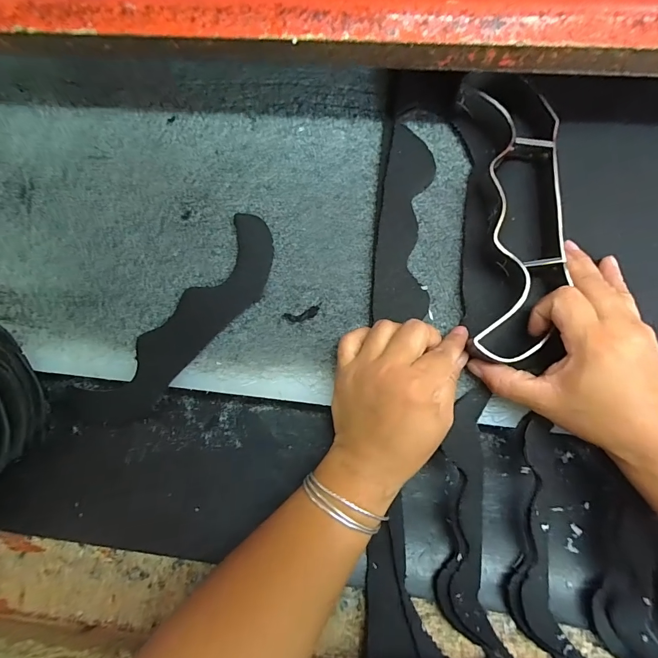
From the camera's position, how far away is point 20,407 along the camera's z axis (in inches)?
12.11

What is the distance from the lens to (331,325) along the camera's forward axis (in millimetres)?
329

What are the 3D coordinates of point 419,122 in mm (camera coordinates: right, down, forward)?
(83, -190, 350)

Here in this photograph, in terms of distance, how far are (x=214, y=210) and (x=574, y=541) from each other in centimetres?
42.1

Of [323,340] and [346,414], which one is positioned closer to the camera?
[346,414]

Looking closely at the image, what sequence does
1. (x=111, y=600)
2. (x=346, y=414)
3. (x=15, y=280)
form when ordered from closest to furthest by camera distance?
(x=346, y=414)
(x=111, y=600)
(x=15, y=280)

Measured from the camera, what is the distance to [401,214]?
0.325 metres

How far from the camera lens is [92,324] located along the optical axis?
0.341m

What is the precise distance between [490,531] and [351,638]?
143mm

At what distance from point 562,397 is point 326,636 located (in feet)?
0.856

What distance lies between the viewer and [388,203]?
1.075ft

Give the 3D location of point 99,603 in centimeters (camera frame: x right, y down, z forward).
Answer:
(-18.9, 22.7, 31.4)

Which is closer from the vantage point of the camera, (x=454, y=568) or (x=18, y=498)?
(x=454, y=568)

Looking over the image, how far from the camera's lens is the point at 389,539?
0.315 meters

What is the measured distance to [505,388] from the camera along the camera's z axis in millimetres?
281

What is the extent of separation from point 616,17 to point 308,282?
0.917 feet

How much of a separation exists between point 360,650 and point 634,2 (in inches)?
19.68

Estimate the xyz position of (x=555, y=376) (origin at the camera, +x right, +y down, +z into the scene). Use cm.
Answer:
(15.7, 3.3, 26.4)

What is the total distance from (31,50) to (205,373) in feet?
0.973

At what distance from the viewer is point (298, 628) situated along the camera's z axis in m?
0.239

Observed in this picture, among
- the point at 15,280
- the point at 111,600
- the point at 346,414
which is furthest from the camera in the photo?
the point at 15,280

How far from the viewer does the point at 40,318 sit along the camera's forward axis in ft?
1.133

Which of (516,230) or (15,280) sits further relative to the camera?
(15,280)
